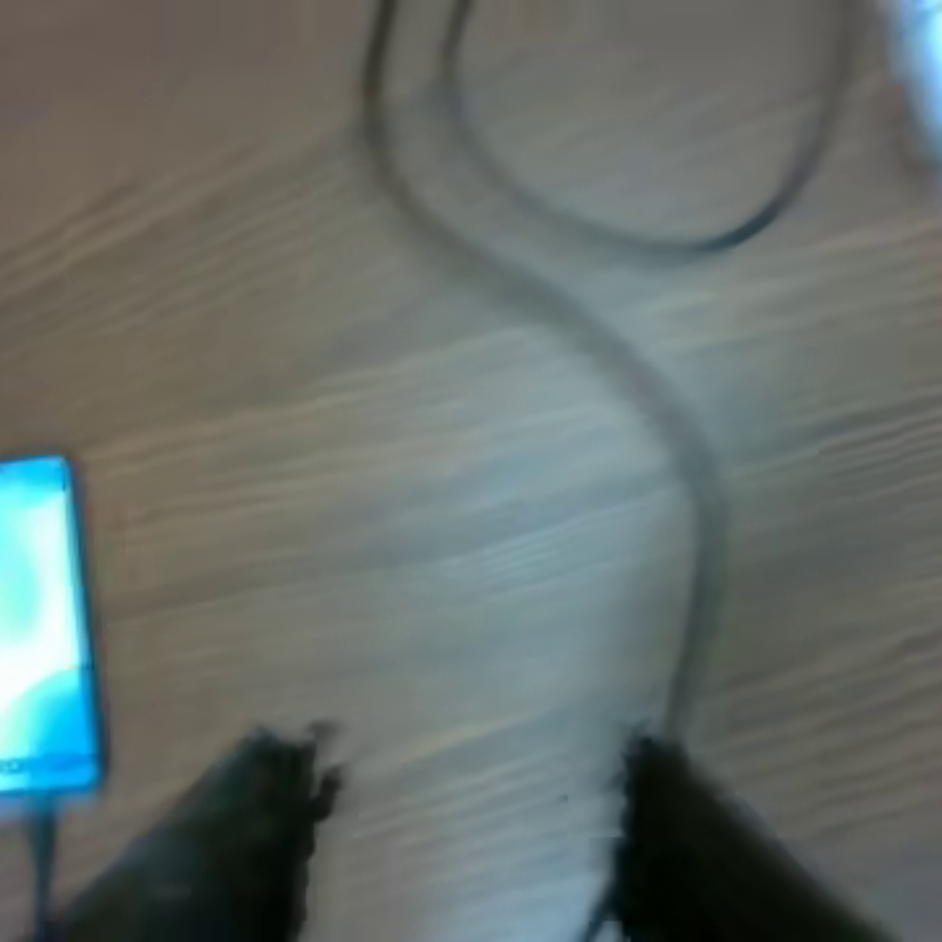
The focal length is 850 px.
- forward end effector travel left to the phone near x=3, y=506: 286 mm
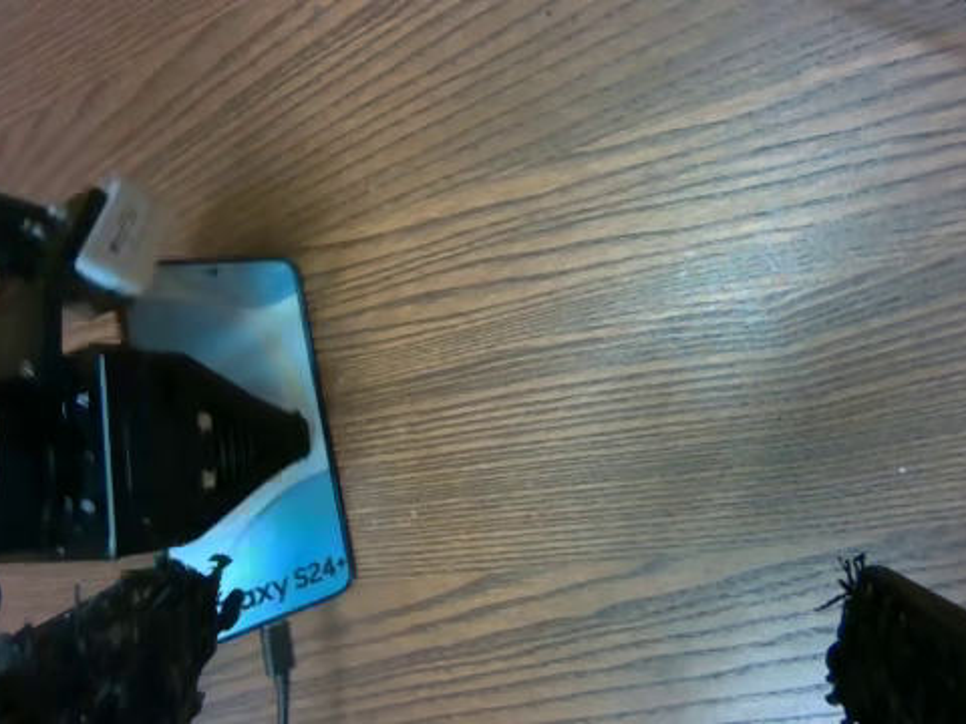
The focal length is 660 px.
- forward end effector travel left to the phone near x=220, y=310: 192 mm
